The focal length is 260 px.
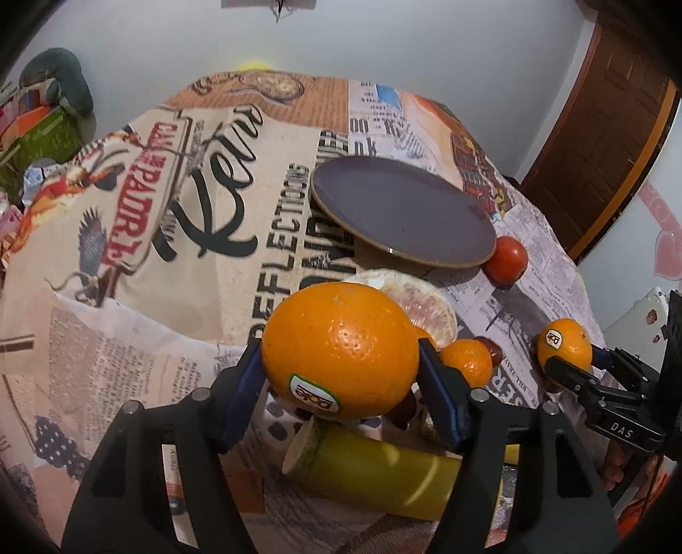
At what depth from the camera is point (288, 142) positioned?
0.30m

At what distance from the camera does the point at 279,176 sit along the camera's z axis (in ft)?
0.82

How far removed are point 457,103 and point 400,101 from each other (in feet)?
3.81

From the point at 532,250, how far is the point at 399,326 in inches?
11.65

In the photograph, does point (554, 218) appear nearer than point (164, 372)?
No

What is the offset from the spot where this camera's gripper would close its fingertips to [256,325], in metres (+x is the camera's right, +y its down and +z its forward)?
(-0.051, -0.004, 0.021)

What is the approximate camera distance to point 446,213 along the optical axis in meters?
0.27

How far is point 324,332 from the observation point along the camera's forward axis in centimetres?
8.7

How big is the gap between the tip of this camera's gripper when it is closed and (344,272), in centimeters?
7.3

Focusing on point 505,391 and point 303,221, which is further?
point 303,221

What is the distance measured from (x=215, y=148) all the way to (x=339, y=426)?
27.3 cm

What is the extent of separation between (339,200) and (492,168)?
388mm

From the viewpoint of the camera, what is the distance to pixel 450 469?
9.0 cm

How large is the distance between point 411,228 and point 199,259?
185 mm

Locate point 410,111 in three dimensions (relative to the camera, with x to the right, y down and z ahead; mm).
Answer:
(138, -327, 438)

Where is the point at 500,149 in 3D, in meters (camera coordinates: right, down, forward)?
(1.207, -0.948, 1.560)

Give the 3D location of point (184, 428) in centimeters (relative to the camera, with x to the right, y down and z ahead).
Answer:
(-4.4, 4.3, 5.5)

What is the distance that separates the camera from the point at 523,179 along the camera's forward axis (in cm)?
174.1

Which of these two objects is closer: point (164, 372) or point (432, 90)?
point (164, 372)

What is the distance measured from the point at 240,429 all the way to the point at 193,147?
1.017ft

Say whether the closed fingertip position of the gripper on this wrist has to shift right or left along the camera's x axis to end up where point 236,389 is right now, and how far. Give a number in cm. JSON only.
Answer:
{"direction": "left", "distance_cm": 3.5}

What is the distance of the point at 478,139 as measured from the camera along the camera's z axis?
1463mm

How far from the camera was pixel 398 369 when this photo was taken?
8.7 centimetres

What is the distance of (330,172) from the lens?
254 mm

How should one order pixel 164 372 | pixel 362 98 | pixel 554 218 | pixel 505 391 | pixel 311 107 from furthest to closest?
pixel 554 218, pixel 362 98, pixel 311 107, pixel 505 391, pixel 164 372

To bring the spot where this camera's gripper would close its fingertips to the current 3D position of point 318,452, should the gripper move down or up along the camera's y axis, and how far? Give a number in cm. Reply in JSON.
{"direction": "down", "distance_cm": 3.9}

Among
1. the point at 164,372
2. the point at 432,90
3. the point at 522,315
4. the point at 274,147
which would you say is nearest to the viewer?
the point at 164,372
